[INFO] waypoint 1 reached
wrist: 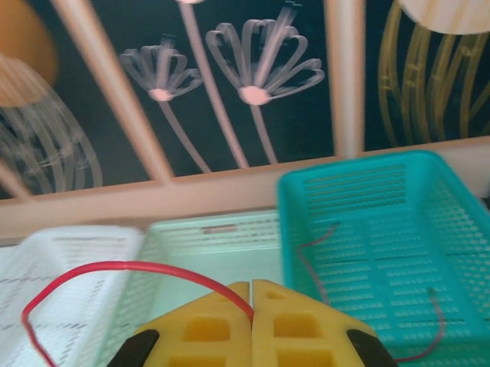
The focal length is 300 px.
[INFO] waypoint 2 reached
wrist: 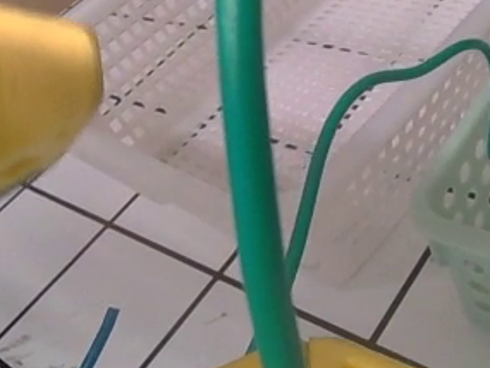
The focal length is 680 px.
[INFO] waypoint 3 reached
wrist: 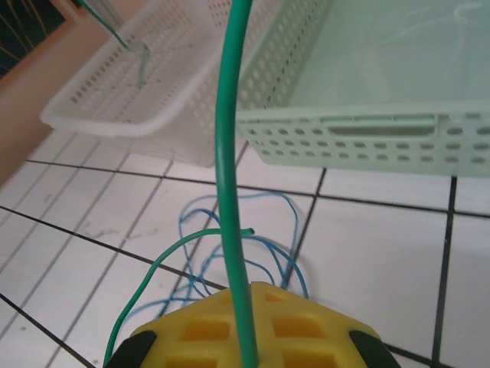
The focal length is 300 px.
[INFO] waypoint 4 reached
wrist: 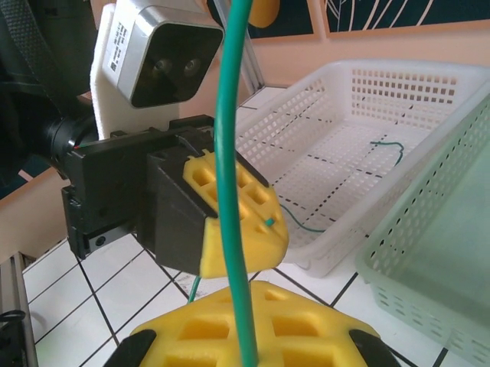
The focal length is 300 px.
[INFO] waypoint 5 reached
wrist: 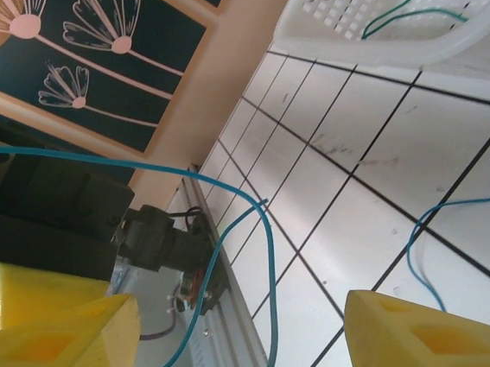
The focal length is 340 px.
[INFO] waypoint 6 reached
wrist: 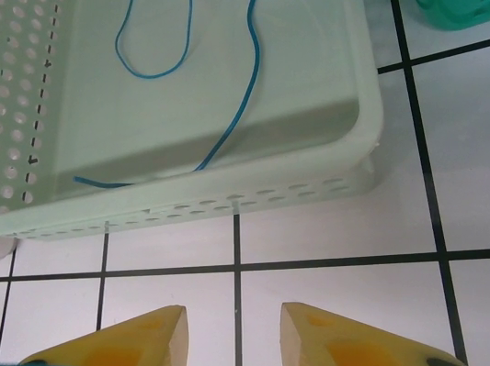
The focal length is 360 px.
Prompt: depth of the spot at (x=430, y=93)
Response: 18.6 centimeters

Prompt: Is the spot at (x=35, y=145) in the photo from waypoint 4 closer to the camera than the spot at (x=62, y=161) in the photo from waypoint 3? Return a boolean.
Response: true

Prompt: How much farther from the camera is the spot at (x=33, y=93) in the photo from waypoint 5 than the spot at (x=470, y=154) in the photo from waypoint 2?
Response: 38.2 centimeters

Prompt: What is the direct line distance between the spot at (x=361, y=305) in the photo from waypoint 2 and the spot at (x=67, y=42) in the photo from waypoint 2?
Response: 24.3 centimeters

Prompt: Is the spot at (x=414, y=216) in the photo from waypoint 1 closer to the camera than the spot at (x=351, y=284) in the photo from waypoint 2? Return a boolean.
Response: false

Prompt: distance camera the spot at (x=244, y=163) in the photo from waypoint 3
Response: 32.8 centimeters

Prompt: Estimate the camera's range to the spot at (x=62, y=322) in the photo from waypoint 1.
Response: 52.7 centimeters

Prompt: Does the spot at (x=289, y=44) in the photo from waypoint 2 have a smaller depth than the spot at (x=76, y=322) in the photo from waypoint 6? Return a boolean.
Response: false

